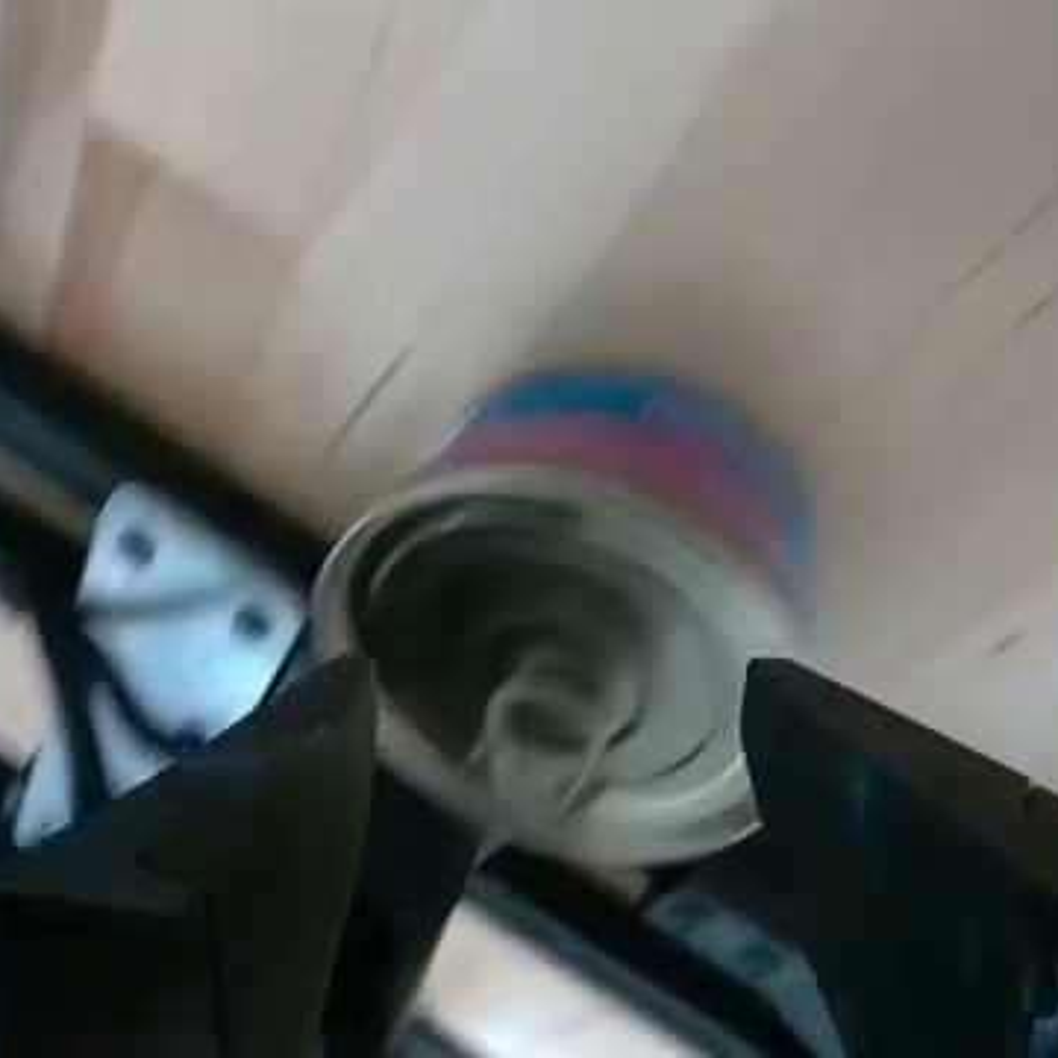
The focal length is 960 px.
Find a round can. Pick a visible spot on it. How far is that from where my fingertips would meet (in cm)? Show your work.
Where the fingertips would meet: at (537, 706), depth ≈ 11.0 cm
Round can: at (548, 548), depth ≈ 13.7 cm
Ahead = object depth - fingertip depth = 13.7 - 11.0 = 2.7 cm
Right of the fingertips ≈ 0.4 cm
Down from the fingertips ≈ -1.8 cm
Straight-line distance = √(ahead² + right² + down²) = √(2.7² + 0.4² + (-1.8)²) = 3.3 cm
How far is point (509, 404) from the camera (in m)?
0.163
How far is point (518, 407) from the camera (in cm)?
15.9
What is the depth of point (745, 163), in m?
0.138
